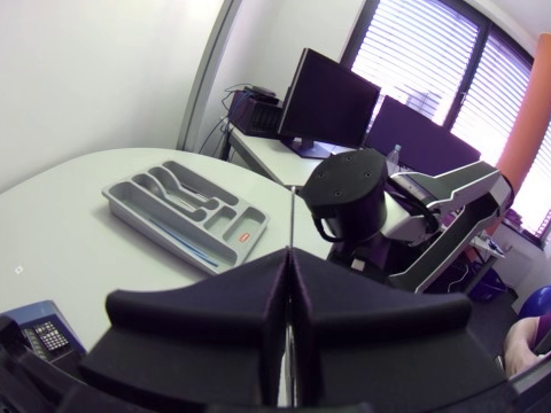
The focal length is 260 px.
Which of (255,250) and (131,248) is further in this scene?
(255,250)

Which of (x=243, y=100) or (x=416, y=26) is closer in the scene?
(x=243, y=100)

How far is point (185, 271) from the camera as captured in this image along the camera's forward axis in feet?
1.634

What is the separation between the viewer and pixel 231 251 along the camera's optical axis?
55.4 cm

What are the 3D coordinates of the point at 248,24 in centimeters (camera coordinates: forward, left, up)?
(141.8, 19.6, 120.0)

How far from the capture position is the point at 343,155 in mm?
203

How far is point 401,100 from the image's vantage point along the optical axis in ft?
6.523

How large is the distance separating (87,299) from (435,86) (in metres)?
2.647

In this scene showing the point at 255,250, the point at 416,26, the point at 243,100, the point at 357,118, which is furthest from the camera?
the point at 416,26

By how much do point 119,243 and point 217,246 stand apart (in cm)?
21.8

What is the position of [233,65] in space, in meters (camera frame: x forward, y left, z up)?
(1.557, 0.294, 0.940)

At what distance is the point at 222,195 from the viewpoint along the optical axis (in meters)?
0.731

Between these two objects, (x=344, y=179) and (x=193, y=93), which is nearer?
(x=344, y=179)

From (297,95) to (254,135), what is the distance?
1.180 ft

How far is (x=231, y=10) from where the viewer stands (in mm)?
711

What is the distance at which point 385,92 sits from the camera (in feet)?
6.522

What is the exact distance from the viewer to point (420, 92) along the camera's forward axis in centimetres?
191.6

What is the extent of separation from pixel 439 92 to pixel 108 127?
2494 mm

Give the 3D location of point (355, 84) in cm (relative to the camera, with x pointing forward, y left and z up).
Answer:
(132.1, -45.3, 69.6)

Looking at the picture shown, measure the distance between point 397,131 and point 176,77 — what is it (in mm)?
1401

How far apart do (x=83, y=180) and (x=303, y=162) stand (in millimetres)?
1031

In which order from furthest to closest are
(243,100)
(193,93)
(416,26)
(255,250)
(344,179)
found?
(416,26), (243,100), (193,93), (255,250), (344,179)

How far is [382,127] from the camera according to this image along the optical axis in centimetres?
157.5
